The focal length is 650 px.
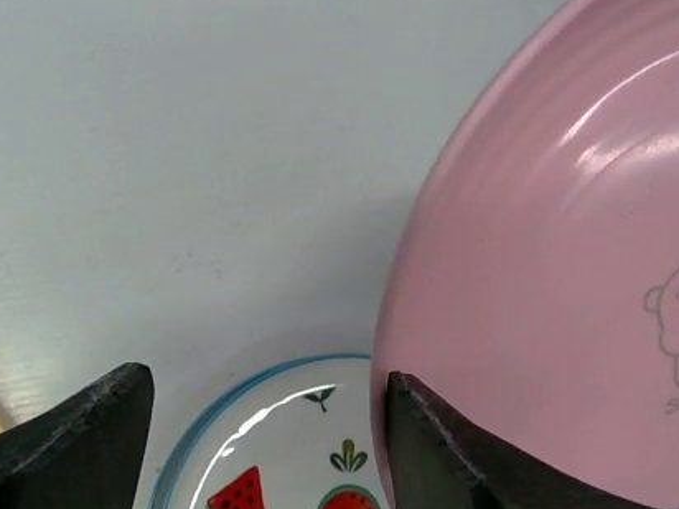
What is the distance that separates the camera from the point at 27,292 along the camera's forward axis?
322 mm

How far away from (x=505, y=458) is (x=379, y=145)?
0.34 meters

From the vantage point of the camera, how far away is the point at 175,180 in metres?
0.36

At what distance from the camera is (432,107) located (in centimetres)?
43.4

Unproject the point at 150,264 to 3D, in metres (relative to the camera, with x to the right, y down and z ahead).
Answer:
(-0.103, 0.005, 0.348)

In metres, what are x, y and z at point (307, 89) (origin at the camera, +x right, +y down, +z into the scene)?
(-0.020, -0.100, 0.404)

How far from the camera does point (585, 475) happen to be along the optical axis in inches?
7.15

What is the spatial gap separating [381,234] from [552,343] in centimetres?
23.6

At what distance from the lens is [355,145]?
408 millimetres

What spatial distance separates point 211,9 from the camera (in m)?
0.39

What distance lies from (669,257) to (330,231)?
0.777 ft

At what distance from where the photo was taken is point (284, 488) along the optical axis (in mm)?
334

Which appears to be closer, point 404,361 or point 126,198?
point 404,361

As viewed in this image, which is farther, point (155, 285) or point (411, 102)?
point (411, 102)

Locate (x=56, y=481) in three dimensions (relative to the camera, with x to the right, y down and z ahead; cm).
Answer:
(-4.0, 3.2, 8.5)

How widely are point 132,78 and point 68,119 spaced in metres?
0.04

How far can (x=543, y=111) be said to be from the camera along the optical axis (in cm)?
15.3

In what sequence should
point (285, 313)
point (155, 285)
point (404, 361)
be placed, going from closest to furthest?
point (404, 361)
point (155, 285)
point (285, 313)

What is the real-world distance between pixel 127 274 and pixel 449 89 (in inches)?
9.49

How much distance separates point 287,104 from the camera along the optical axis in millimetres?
397

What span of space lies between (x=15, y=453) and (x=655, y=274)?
15.6 cm

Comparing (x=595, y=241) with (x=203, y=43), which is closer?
(x=595, y=241)

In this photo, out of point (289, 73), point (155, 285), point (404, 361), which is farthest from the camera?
point (289, 73)
